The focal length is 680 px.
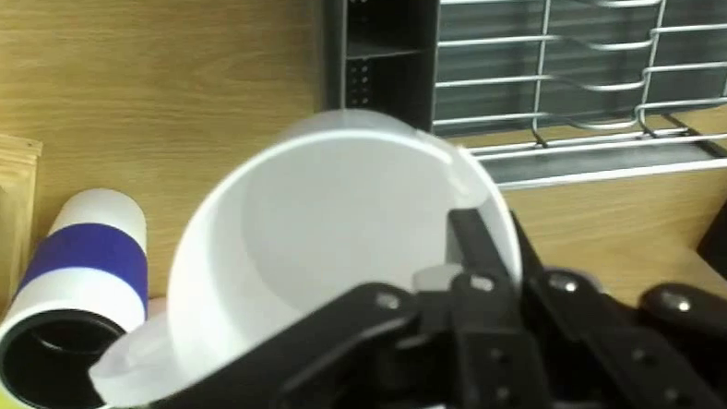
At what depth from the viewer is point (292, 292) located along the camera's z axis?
0.202 m

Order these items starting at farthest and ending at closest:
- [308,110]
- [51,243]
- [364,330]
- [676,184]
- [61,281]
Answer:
[676,184], [308,110], [51,243], [61,281], [364,330]

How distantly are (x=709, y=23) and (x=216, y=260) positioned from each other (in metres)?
0.488

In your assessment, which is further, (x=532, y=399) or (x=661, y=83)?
(x=661, y=83)

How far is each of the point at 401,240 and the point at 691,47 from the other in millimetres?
444

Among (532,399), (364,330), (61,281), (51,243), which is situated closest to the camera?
(532,399)

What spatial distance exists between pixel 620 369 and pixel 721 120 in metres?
0.603

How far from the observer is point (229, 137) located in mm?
532

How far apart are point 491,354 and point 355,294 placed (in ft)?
0.105

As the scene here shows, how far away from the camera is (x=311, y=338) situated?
0.110m

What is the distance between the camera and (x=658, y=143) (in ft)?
1.704

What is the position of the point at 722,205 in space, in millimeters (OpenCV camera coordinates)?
(361, 1, 680)

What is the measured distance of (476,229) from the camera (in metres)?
0.155

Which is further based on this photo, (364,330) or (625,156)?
(625,156)

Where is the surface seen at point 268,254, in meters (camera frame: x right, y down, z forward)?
(-0.028, 0.014, 0.198)

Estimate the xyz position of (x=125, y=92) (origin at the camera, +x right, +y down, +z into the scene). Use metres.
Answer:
(-0.176, -0.083, 0.497)

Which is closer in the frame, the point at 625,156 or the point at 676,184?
the point at 625,156

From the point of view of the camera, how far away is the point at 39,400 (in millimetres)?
424

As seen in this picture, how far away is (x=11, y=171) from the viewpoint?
1.511ft

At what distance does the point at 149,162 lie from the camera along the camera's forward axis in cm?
53.0

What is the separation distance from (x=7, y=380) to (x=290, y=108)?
266 millimetres

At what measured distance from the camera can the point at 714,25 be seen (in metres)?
0.526

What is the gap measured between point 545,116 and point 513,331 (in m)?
0.455
